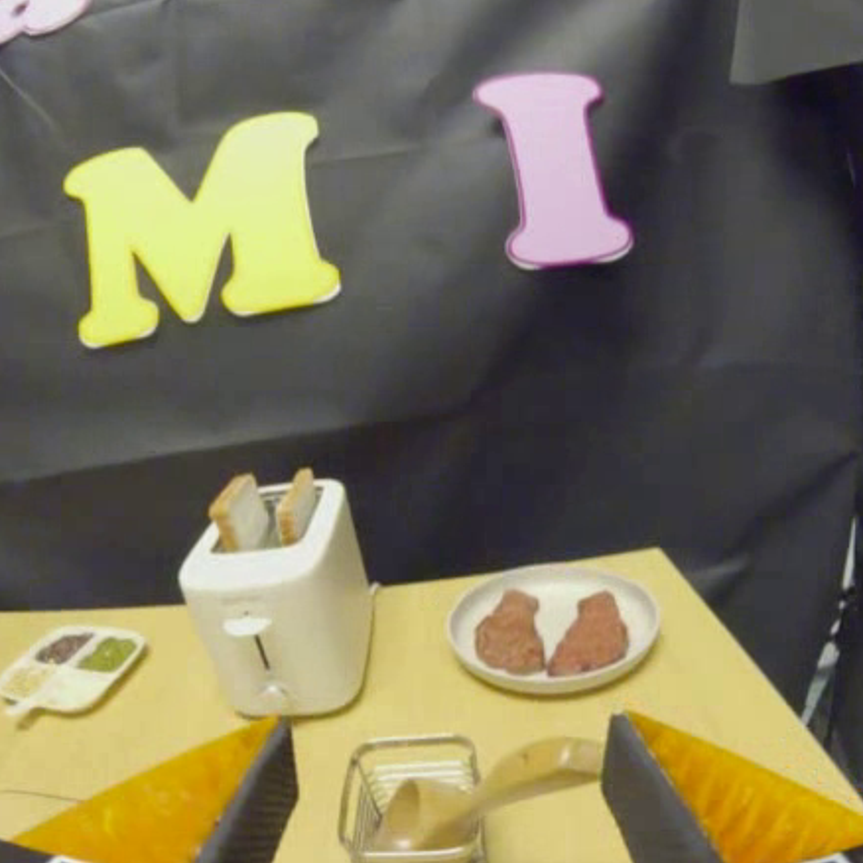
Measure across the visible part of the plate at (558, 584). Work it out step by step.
Actual size: about 19.6 cm
Opposite edges: (448, 629), (659, 629)
Apparent size = 659 - 448 = 211 px
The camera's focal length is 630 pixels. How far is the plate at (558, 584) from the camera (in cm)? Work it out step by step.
Depth = focal length * actual size / apparent size = 630 * 19.6 / 211 = 58.5 cm
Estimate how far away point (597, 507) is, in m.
0.855
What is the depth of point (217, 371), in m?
0.768
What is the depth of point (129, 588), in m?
0.820
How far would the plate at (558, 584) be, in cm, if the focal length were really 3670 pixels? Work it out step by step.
Depth = focal length * actual size / apparent size = 3670 * 19.6 / 211 = 340.9 cm
